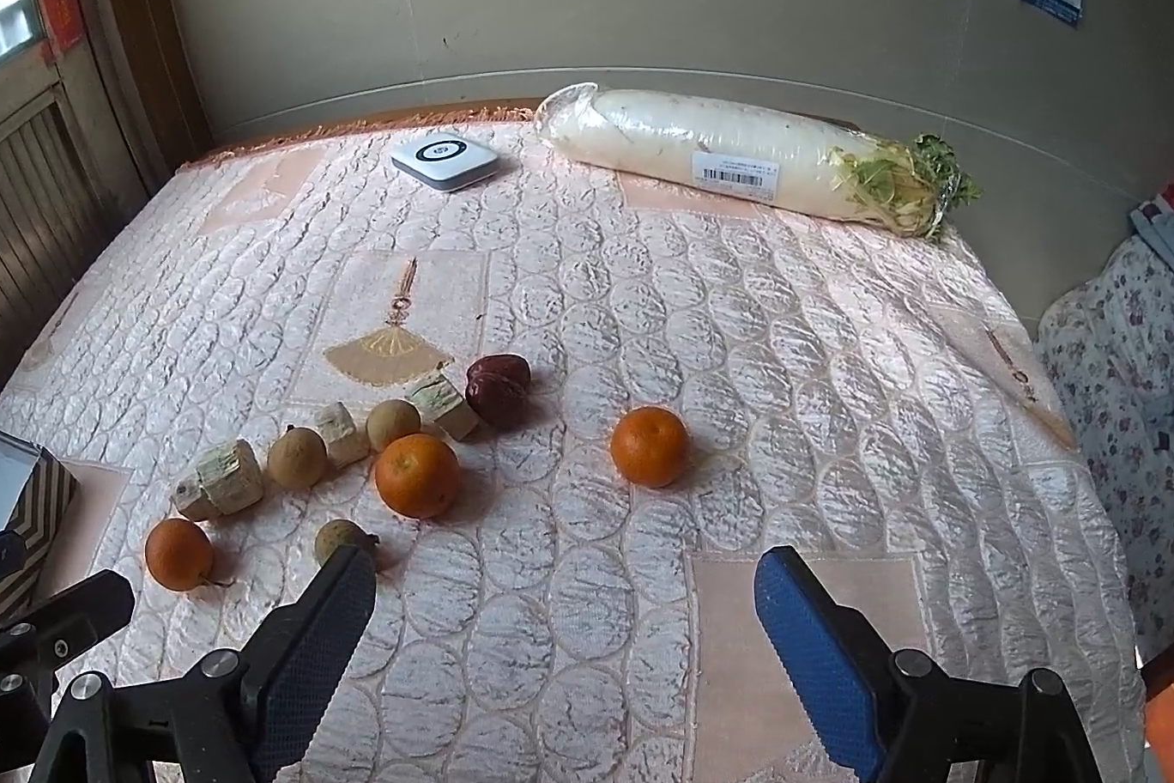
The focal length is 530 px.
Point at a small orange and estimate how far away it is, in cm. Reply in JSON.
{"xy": [649, 446], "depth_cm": 20.2}
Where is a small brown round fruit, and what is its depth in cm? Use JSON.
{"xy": [296, 461], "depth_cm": 21.0}
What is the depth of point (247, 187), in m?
0.433
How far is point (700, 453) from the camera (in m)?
0.225
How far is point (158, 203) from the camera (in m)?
0.458
